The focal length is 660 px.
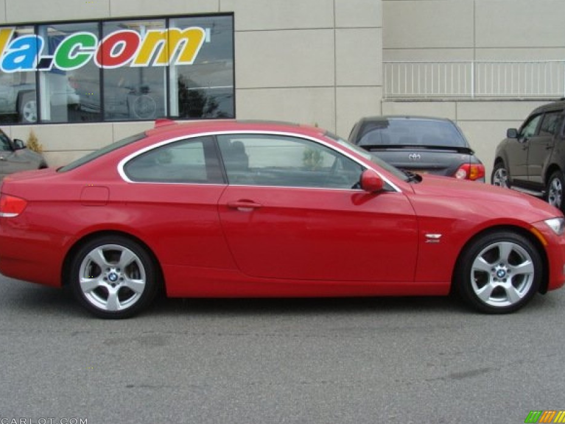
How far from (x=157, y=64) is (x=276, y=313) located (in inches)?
407

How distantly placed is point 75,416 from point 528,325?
331cm

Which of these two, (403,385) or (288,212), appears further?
(288,212)

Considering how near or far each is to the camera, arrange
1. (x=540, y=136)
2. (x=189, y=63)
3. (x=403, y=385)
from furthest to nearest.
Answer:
(x=189, y=63) > (x=540, y=136) > (x=403, y=385)

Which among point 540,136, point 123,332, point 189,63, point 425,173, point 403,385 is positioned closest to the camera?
point 403,385

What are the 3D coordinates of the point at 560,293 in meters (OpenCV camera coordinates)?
(2.43, 0.72, 5.84)

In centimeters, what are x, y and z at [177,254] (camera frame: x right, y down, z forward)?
(-80, 33, 507)

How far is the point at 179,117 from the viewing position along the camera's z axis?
1451 cm

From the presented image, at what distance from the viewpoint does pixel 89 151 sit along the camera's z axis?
1443 cm

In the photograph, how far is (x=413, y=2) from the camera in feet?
52.5

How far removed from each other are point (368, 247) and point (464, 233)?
2.44 ft

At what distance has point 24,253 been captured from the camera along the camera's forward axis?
16.9ft

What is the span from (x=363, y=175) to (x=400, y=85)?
10276 millimetres

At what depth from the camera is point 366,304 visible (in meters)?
5.57

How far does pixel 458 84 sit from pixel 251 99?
15.4 feet

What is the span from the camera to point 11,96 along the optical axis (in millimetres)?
14983

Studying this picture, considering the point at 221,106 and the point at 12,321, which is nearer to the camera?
the point at 12,321

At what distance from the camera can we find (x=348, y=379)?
4.08m

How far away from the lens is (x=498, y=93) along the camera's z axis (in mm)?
14445

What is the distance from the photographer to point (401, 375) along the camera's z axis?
4135 millimetres

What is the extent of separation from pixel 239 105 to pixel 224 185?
9.31 metres

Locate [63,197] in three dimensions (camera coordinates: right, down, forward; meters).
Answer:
(-1.69, -0.11, 5.12)

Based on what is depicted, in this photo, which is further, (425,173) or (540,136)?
(540,136)
